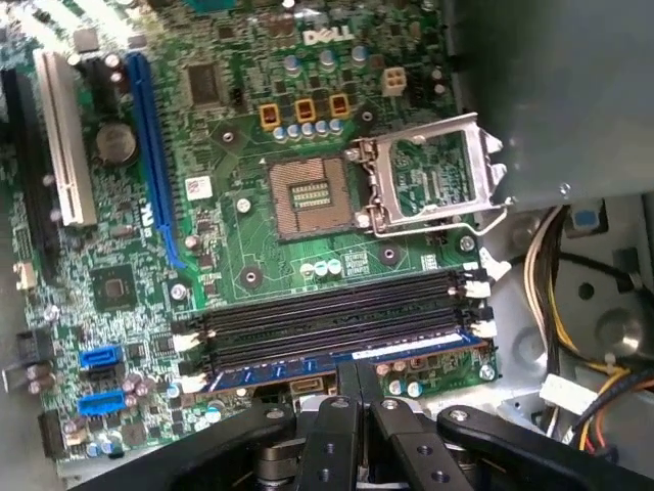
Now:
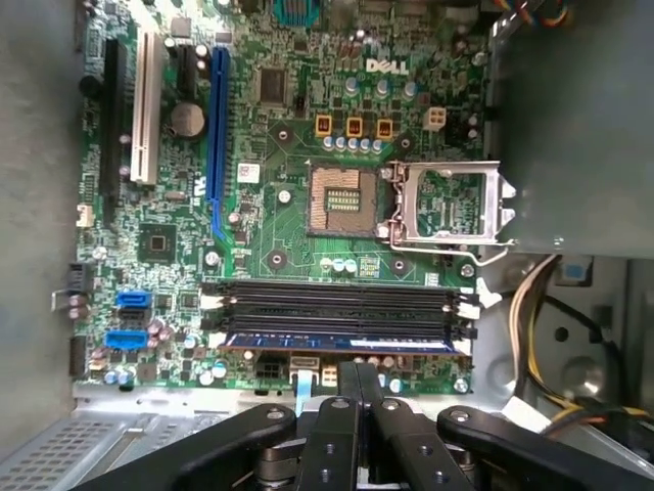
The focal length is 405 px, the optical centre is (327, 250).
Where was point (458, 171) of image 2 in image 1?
[432, 134]
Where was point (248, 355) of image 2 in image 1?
[242, 392]
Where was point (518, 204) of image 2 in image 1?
[508, 156]
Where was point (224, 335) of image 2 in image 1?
[208, 375]
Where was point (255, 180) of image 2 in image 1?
[208, 194]
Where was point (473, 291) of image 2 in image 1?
[478, 265]
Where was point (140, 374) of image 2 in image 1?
[127, 438]
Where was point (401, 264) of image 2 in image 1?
[391, 252]
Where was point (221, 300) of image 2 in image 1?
[196, 337]
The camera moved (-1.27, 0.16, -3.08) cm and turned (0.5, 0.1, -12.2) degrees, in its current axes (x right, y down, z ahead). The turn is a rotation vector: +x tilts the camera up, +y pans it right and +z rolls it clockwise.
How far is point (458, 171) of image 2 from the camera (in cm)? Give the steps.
Match in image 1: (432, 134)
Lens distortion: small
Without the rotation = (432, 134) rotated by (-0.5, -0.1, 12.2) degrees = (453, 162)
Shift in y = 162 − 171 = -9 px, too small to triangulate
Estimated depth ≈ 23.6 cm
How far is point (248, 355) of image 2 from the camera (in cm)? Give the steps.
Match in image 1: (242, 392)
Lens distortion: small
Without the rotation = (242, 392) rotated by (-0.5, -0.1, 12.2) degrees = (212, 375)
Shift in x = 212 − 248 = -36 px
Pixels from centre = 212 − 327 = -115 px
Depth = (focal length × move right − pixels from centre × move ahead) ÷ shift = (405 × (-1.27) − (-115) × (-3.08)) ÷ (-36) = (-514.35 − 354.2) ÷ (-36) = -868.55 ÷ (-36) = 24.1 cm
